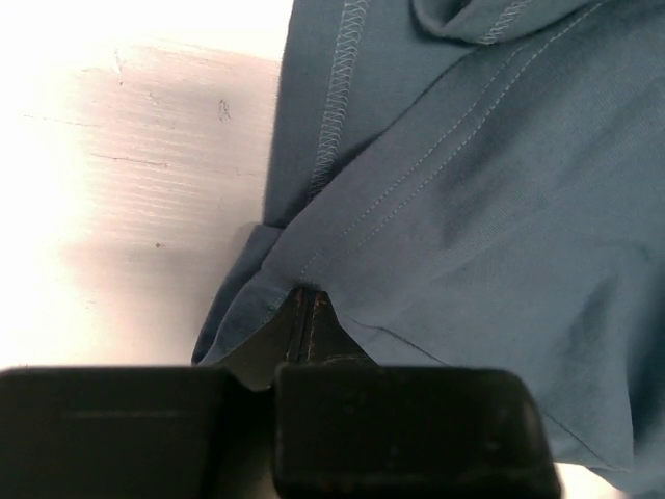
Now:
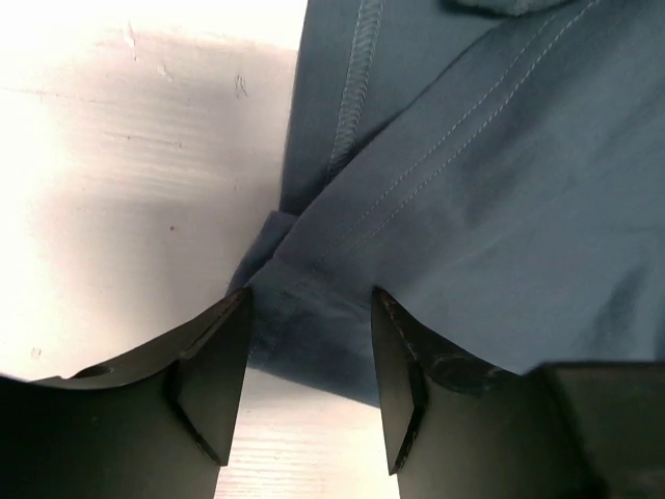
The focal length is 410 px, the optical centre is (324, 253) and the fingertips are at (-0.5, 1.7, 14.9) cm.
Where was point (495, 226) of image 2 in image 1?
[470, 241]
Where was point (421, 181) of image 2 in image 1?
[400, 201]
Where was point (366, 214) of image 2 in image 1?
[346, 231]
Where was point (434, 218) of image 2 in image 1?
[412, 236]
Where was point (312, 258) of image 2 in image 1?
[296, 271]
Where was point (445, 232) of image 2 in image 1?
[422, 249]
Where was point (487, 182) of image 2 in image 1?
[461, 203]
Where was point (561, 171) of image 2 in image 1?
[530, 193]
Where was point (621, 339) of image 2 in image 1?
[594, 348]
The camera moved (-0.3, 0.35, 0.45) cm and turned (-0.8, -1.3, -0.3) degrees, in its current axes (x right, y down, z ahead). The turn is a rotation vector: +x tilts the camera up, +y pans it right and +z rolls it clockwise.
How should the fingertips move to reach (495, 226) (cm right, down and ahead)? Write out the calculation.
In image 1: (470, 241)
Lens distortion: small
With the camera's turn undone = (470, 241) rotated by (0.8, 1.3, 0.3) degrees = (481, 236)
Disparity in x = 481 - 495 = -14 px
Pixels from centre = 481 - 324 = 157 px
Depth = (focal length × move right - pixels from centre × move ahead) / disparity = (410 × (-0.3) - 157 × 0.45) / (-14) = (-123 - 70.65) / (-14) = -193.65 / (-14) = 13.8 cm
Right of the camera = (x - centre x) × depth / focal length = (495 - 324) × 13.8 / 410 = 5.8 cm
Down from the camera = (y - centre y) × depth / focal length = (226 - 253) × 13.8 / 410 = -0.9 cm
Offset = (right, down, depth) - fingertips = (5.8, -0.9, 13.8) - (-0.5, 1.7, 14.9) = (6.3, -2.6, -1.1) cm
Would the fingertips close on that exact spot? no
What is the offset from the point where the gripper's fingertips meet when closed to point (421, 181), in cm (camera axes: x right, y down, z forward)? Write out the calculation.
In image 1: (400, 201)
Lens distortion: small
With the camera's turn undone = (400, 201) rotated by (0.8, 1.3, 0.3) degrees = (410, 195)
Disparity in y = 195 - 181 = 14 px
Pixels from centre = 195 - 253 = -58 px
Depth = (focal length × move down - pixels from centre × move ahead) / disparity = (410 × 0.35 - (-58) × 0.45) / 14 = (143.5 - (-26.1)) / 14 = 169.6 / 14 = 12.1 cm
Right of the camera = (x - centre x) × depth / focal length = (421 - 324) × 12.1 / 410 = 2.9 cm
Down from the camera = (y - centre y) × depth / focal length = (181 - 253) × 12.1 / 410 = -2.1 cm
Offset = (right, down, depth) - fingertips = (2.9, -2.1, 12.1) - (-0.5, 1.7, 14.9) = (3.4, -3.8, -2.8) cm
Would the fingertips close on that exact spot? no
